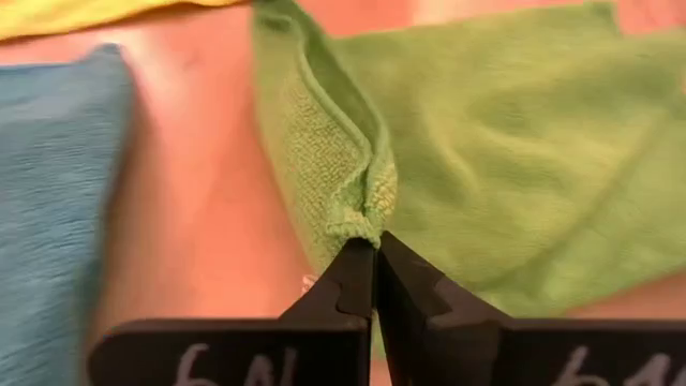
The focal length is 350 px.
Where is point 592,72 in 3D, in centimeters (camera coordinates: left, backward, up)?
(-13.6, -18.8, 6.7)

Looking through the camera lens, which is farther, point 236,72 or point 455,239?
point 236,72

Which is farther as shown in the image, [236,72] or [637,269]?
[236,72]

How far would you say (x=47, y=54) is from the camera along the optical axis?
9.66 inches

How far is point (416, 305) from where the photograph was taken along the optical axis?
0.063 meters

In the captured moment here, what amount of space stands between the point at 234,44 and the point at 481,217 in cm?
20.1

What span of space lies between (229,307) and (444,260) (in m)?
0.091

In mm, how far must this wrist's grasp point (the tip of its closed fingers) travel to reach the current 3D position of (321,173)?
40

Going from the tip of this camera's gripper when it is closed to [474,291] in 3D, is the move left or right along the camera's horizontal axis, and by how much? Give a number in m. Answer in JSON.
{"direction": "right", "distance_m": 0.042}

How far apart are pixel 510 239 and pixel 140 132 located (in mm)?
204

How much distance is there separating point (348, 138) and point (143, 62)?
186 millimetres

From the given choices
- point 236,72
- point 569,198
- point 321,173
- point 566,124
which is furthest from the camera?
point 236,72

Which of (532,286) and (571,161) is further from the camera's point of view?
(571,161)

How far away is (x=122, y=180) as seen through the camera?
0.182 m

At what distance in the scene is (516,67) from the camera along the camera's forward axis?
195 mm

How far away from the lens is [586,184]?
15.7 centimetres

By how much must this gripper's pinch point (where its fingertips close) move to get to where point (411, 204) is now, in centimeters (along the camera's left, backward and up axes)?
(-2.0, -4.7, 1.4)

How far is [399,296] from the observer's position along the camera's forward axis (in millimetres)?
72

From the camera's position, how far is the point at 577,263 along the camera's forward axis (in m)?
0.142

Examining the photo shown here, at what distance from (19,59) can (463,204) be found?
312 mm

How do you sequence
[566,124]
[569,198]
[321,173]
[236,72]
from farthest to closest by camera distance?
[236,72], [566,124], [569,198], [321,173]

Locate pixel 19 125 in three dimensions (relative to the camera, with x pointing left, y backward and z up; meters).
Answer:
(0.148, -0.157, 0.031)

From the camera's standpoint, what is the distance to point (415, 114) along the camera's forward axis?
0.591 feet

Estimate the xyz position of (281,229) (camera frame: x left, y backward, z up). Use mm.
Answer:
(29, -163, -17)

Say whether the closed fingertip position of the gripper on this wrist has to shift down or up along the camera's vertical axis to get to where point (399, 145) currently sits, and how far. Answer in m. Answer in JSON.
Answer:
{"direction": "up", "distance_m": 0.043}

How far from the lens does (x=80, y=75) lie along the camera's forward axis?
0.199 metres

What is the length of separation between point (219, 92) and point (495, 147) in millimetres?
164
